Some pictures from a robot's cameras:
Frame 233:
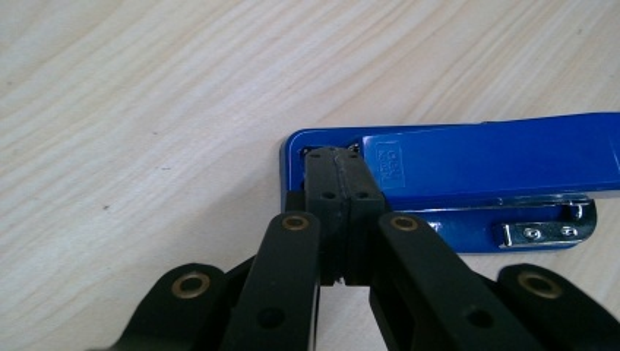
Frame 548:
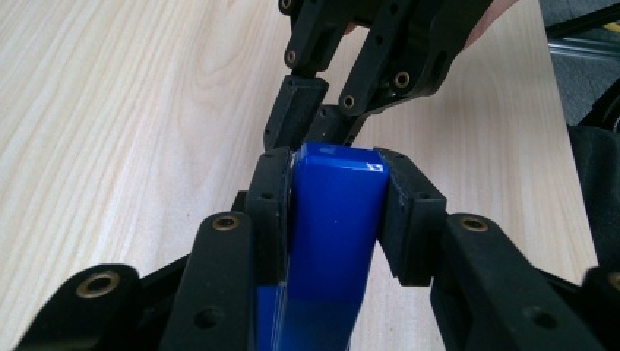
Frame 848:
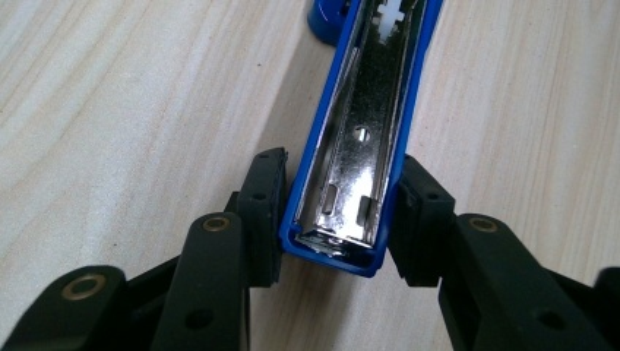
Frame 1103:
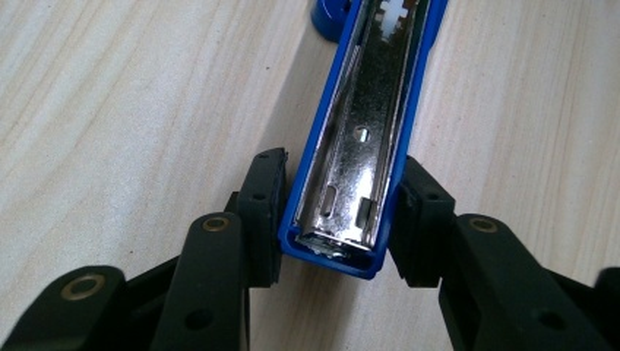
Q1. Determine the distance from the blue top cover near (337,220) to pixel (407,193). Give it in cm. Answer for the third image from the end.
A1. around 1.9 centimetres

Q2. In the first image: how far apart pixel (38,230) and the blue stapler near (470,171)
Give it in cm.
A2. around 15.4 centimetres

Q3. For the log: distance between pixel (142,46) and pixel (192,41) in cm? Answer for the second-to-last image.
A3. around 1.8 centimetres

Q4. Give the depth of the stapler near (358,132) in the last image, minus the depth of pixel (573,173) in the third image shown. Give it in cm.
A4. -5.5 centimetres

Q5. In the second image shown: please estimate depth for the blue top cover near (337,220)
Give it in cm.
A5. around 8.1 centimetres

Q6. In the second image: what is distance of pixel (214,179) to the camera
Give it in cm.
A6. around 19.5 centimetres

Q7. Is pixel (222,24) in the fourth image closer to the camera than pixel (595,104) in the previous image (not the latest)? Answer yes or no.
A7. yes

